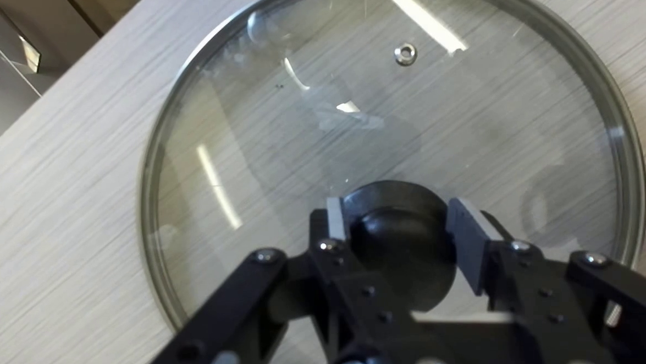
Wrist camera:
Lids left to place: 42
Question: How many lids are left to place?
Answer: There are 42 lids left to place.

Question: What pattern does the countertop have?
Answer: Fine, streaky wood-like grain

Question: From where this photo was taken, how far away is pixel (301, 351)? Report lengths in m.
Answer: 0.235 meters.

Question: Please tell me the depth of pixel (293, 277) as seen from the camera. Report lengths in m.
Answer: 0.117 meters.

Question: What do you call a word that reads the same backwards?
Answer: A palindrome

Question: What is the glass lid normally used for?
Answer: It is normally used to cover a pot or pan while cooking.

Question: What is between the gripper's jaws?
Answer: The black knob of a glass lid is between the jaws.

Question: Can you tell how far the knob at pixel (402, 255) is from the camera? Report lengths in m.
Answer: 0.161 meters.

